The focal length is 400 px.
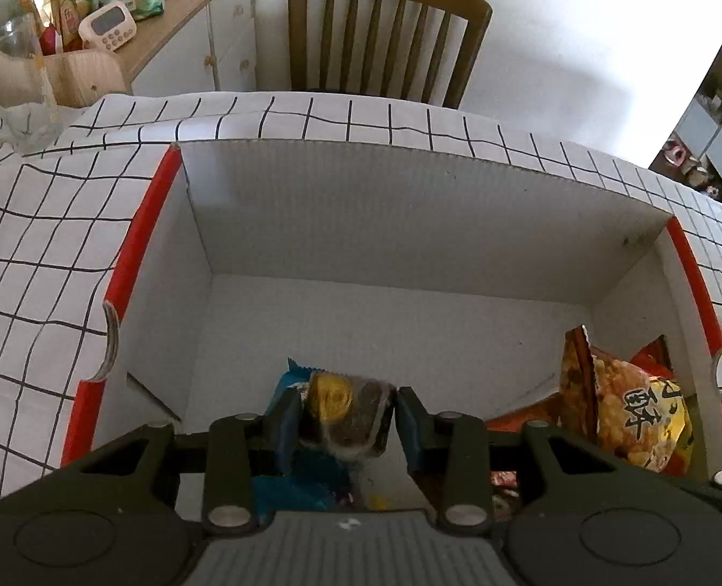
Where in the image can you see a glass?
(18, 87)

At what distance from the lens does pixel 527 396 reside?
22.4 cm

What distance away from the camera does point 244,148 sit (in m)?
0.166

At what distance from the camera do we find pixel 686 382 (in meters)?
0.156

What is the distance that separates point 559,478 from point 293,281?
0.658 ft

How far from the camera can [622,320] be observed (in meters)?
0.223

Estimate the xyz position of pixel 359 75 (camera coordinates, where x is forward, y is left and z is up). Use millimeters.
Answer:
(888, 1, 534)

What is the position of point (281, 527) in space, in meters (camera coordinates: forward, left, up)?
(0.056, 0.012, -0.038)

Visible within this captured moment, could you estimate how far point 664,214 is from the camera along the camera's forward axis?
0.586 ft

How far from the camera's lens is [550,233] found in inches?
7.92

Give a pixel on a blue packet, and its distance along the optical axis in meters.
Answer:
[288,486], 0.147 meters

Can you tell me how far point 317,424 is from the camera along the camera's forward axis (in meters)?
0.123

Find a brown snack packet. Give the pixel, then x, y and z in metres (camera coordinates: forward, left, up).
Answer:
(352, 426), at (0.122, 0.002, -0.042)

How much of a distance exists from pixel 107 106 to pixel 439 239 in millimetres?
360

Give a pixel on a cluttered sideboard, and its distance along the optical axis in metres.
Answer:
(180, 39), 0.435 metres

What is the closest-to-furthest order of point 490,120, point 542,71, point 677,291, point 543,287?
point 677,291 → point 543,287 → point 490,120 → point 542,71

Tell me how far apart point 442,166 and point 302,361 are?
128mm

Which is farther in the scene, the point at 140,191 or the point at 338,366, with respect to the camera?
the point at 140,191

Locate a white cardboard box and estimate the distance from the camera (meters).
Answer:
(379, 211), 0.197 meters

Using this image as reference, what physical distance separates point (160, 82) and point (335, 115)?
0.259 metres

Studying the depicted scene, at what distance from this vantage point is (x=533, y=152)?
35.5 cm
